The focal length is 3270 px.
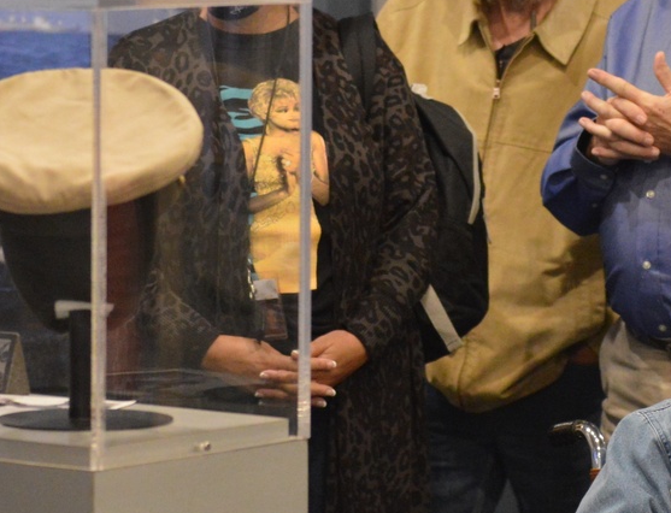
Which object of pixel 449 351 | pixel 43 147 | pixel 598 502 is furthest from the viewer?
pixel 449 351

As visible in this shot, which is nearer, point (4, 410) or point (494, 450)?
point (4, 410)

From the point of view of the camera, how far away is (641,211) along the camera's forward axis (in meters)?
5.96

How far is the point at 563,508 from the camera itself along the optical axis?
6767 mm

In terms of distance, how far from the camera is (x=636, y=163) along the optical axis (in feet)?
19.9

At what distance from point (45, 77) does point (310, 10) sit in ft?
1.46

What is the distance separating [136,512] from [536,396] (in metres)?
3.23

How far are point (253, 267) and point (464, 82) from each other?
2.95 metres

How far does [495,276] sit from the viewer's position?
677 cm

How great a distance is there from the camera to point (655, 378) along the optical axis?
6.03 meters

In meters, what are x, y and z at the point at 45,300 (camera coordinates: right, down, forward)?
(-0.32, 0.05, 3.67)

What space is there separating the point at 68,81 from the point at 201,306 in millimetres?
361

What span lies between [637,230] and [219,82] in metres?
2.21

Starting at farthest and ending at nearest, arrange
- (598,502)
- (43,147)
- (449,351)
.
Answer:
(449,351)
(598,502)
(43,147)

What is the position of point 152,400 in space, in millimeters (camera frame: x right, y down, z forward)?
(-209, 165, 3756)

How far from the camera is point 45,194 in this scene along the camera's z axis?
360 cm

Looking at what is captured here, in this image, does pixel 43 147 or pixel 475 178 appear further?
pixel 475 178

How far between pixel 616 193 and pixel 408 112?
0.61 m

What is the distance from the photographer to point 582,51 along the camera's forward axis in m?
6.85

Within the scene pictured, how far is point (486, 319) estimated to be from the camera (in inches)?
265

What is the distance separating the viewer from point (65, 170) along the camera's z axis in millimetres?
3588

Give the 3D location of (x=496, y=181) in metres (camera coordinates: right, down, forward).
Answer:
(0.34, -0.16, 6.81)

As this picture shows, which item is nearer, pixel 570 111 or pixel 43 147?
pixel 43 147
